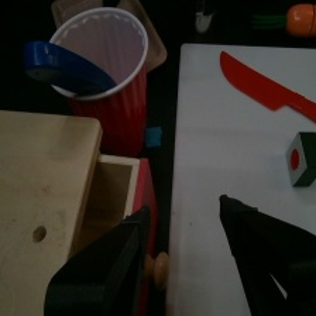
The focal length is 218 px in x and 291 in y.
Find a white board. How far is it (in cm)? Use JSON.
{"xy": [233, 163], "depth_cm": 24.9}
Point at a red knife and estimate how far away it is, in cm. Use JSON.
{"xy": [268, 89], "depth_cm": 28.4}
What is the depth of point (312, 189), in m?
0.23
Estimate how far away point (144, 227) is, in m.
0.13
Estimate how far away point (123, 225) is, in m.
0.11
